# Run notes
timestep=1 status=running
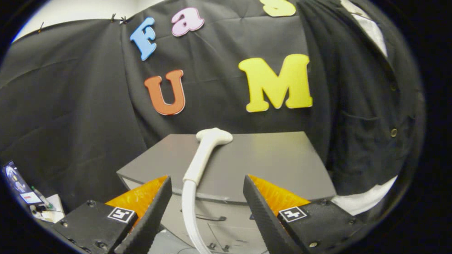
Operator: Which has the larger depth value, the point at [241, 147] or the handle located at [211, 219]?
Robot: It would be the point at [241, 147].
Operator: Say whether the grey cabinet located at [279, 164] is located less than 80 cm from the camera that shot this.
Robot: Yes.
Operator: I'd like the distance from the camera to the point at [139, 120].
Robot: The camera is 88.8 cm from the point at [139, 120].
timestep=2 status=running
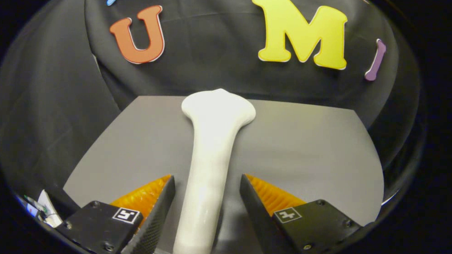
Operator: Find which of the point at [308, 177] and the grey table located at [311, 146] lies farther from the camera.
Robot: It would be the grey table located at [311, 146].
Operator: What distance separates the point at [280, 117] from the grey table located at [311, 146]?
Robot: Best guess: 8.1 cm.
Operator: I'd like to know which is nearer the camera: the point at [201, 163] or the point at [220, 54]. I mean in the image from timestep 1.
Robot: That's the point at [201, 163].
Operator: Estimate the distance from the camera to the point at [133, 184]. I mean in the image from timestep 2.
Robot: About 14.7 cm.
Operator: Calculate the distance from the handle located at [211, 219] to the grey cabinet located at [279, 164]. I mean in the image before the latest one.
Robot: About 21.8 cm.
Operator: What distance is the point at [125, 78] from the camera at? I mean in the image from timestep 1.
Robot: Around 76.2 cm.
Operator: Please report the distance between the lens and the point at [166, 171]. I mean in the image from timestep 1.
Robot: Close to 33.1 cm.
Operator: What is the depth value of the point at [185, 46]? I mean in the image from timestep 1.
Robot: The point at [185, 46] sits about 69.0 cm away.
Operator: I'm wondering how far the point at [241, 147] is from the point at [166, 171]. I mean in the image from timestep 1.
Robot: I'd say 22.7 cm.
